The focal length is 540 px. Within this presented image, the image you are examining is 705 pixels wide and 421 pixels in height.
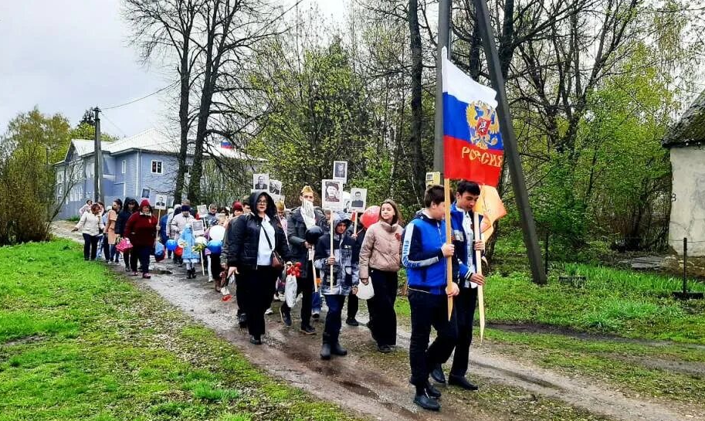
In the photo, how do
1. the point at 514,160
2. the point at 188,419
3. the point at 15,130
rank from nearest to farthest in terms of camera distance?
the point at 188,419 → the point at 514,160 → the point at 15,130

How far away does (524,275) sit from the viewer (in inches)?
522

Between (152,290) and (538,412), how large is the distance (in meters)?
9.47

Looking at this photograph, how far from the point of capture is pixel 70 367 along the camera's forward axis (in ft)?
20.1

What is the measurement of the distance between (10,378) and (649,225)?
21216mm

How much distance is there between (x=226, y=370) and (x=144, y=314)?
3934mm

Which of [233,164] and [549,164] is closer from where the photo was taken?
[549,164]

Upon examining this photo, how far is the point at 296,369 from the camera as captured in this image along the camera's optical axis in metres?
6.17

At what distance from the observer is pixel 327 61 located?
1777 cm

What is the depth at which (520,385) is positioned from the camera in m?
5.64

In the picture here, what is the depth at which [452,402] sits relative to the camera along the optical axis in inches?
200

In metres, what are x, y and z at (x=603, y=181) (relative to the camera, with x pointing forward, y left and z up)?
(16.85, -7.92, 0.90)

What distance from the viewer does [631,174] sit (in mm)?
17806

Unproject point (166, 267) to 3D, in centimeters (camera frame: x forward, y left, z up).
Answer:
(1657, 564, -173)

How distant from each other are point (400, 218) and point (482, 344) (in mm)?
2206

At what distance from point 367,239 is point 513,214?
928 cm

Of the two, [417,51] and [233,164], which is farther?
[233,164]

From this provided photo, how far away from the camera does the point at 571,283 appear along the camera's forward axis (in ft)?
39.9

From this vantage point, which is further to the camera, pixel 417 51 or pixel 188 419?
pixel 417 51

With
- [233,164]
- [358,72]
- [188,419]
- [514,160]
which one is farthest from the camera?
[233,164]

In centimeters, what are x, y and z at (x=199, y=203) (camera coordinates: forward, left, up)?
(2670, 748, 34)

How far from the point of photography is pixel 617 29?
18166mm

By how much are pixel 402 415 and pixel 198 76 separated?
2512 centimetres
